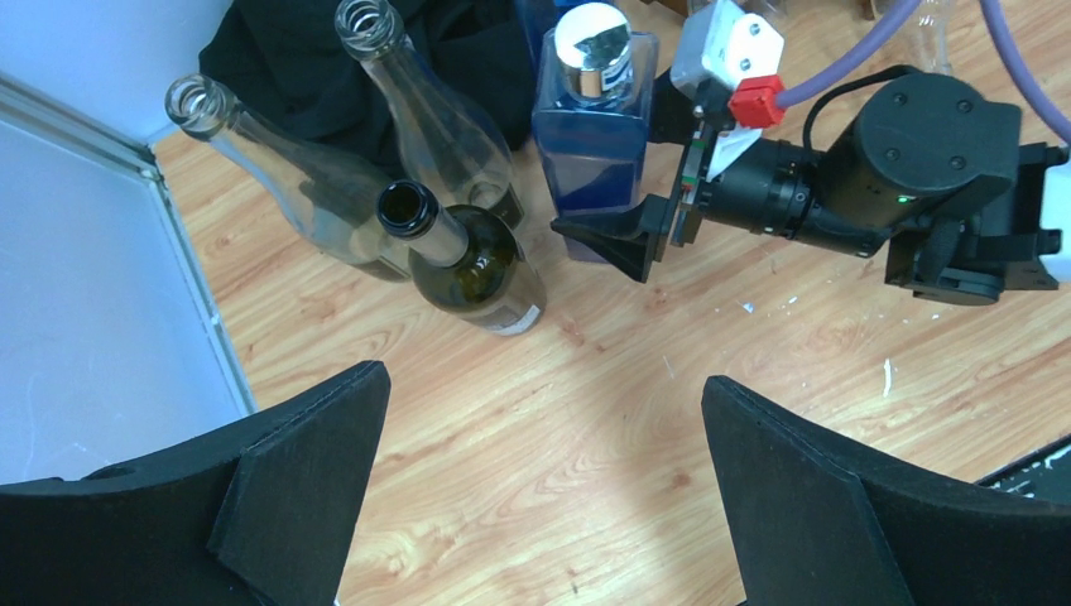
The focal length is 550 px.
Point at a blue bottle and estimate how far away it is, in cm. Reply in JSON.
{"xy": [600, 57], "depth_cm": 23.8}
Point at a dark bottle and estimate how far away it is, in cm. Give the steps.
Position in the image: (478, 280)
Opposite edges: (416, 283), (507, 227)
Size in the image = √((507 - 416)² + (283 - 227)²) = 107 px
Actual size ≈ 7.0 cm
Depth = focal length × actual size / size in the image = 550 × 7.0 / 107 = 36.0 cm
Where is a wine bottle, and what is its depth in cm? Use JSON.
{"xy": [325, 186], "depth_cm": 37.1}
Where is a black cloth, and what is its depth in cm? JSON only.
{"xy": [273, 56], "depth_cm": 48.9}
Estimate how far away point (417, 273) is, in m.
0.35
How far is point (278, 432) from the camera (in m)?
0.09
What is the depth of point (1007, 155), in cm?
23.5
